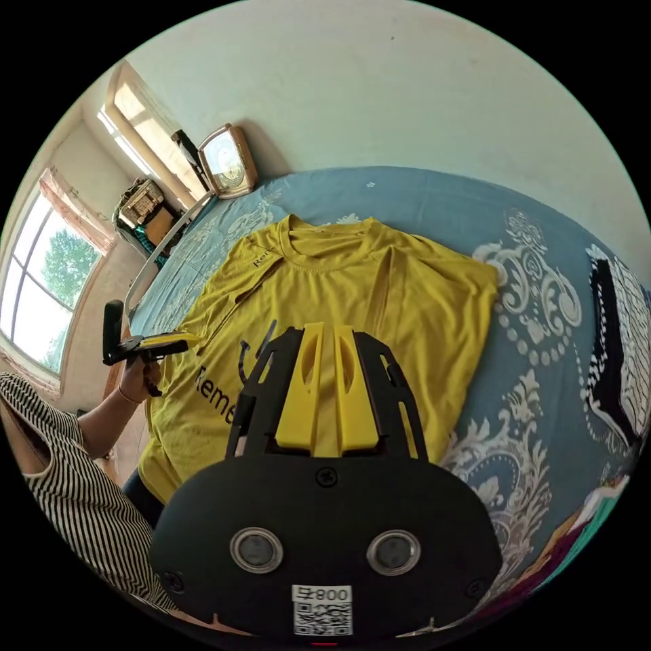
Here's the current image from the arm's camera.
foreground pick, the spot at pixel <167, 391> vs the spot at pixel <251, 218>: spot at pixel <167, 391>
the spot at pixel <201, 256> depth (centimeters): 68.5
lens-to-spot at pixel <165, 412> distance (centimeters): 37.7
